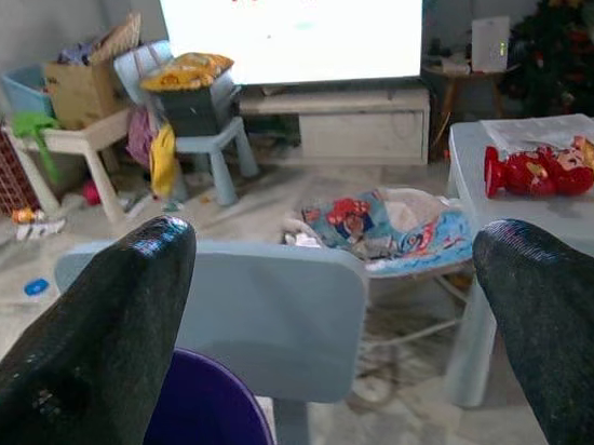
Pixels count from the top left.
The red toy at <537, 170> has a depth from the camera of 75.4 centimeters.
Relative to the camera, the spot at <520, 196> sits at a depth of 80.0 centimeters.
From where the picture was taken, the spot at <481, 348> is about 85.9 centimeters away.
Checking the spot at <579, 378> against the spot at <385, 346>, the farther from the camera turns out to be the spot at <385, 346>.
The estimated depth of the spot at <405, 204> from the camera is 125.3 centimeters.
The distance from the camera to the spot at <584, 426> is 6.7 centimeters.
